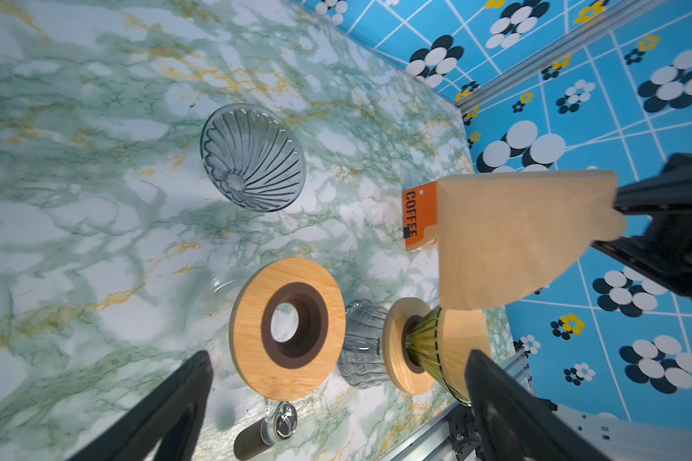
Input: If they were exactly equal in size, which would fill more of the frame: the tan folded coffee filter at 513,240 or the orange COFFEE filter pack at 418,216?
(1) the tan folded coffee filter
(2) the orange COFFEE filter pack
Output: (1)
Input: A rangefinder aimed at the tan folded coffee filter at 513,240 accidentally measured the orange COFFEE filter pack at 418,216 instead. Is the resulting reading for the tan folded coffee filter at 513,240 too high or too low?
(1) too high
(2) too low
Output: (1)
